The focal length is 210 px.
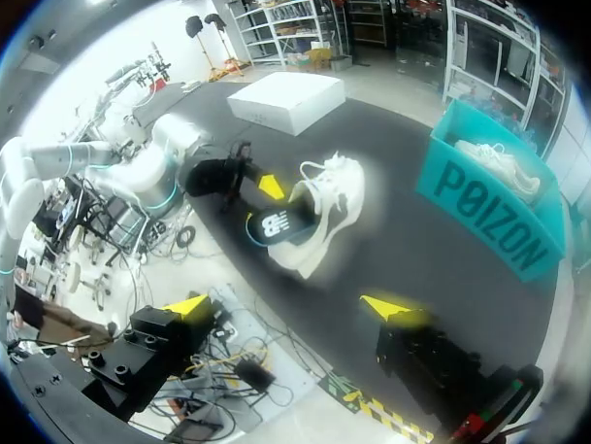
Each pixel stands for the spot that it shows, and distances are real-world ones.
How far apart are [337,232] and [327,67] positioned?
139.35 inches

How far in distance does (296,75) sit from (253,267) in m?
0.760

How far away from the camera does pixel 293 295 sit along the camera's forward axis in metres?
0.366

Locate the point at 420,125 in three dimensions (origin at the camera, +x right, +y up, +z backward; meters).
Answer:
(0.421, 0.320, -0.536)

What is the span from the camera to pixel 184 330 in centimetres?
6.7

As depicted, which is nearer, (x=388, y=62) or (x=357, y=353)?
(x=357, y=353)

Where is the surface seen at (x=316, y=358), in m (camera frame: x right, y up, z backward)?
(0.116, -0.695, -0.881)

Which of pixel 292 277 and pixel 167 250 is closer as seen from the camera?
pixel 292 277

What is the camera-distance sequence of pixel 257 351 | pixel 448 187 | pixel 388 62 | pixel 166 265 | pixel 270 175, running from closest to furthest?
1. pixel 270 175
2. pixel 448 187
3. pixel 257 351
4. pixel 166 265
5. pixel 388 62

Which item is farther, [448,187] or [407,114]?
[407,114]

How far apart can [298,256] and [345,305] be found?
0.414ft

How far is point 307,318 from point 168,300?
4.506 feet

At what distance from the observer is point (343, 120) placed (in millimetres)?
608

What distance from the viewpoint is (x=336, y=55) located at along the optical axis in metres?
2.603

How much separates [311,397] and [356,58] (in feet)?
15.849

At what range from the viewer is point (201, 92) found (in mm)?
1211

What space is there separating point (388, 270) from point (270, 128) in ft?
1.921

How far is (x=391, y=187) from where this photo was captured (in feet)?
1.445

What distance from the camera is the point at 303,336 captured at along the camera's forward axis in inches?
12.75

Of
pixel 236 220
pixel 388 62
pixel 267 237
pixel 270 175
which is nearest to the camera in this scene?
pixel 267 237

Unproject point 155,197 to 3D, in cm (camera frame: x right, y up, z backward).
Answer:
(-27.2, 4.9, -33.2)

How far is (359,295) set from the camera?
13.38 inches

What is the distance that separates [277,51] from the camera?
3528mm
